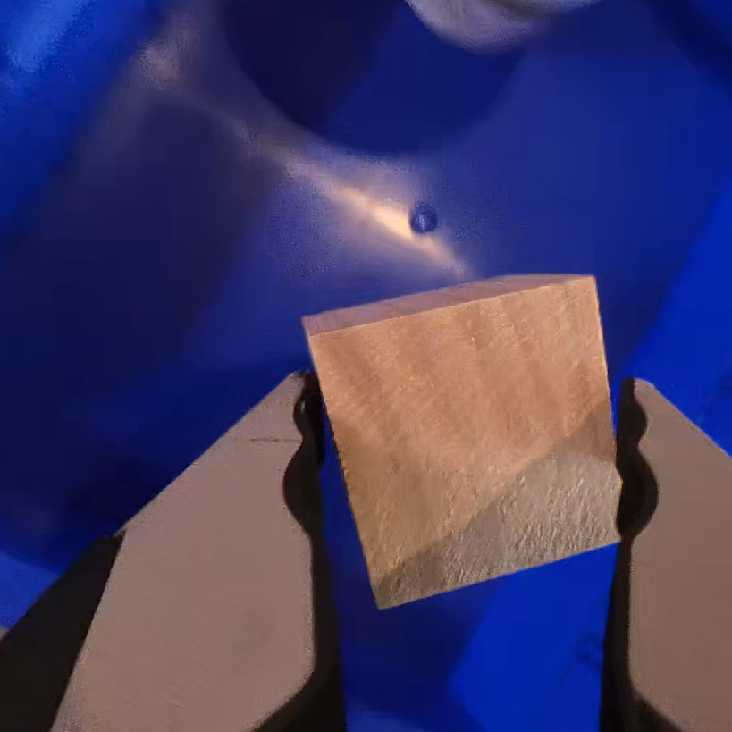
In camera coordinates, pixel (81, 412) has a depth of 21.8 cm.
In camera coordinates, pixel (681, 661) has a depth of 6.8 cm.
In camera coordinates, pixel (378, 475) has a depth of 12.2 cm.
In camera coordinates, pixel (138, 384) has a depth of 22.1 cm.
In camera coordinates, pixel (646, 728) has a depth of 6.3 cm.
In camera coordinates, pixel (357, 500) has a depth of 12.2 cm.
